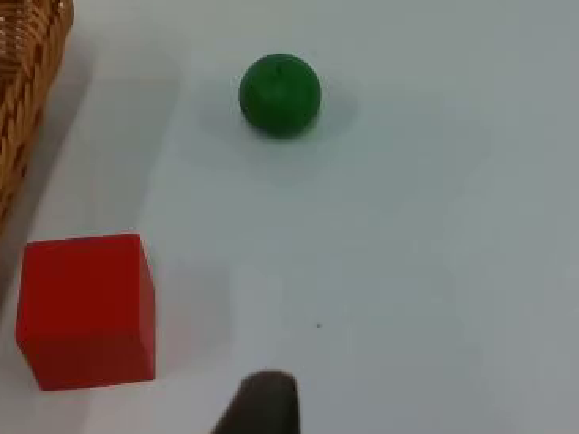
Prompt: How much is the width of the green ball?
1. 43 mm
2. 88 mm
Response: 1.

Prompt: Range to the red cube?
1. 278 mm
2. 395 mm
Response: 2.

